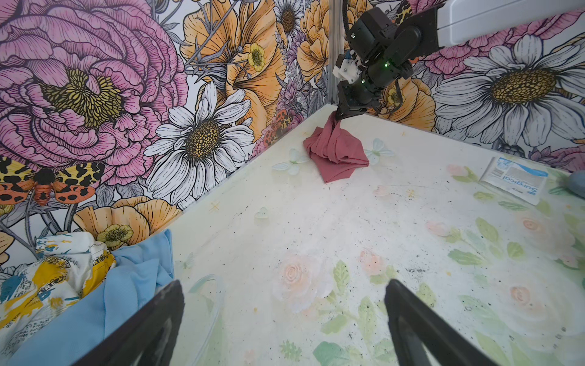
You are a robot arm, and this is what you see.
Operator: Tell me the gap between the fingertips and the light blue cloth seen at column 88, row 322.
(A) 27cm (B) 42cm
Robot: (B)
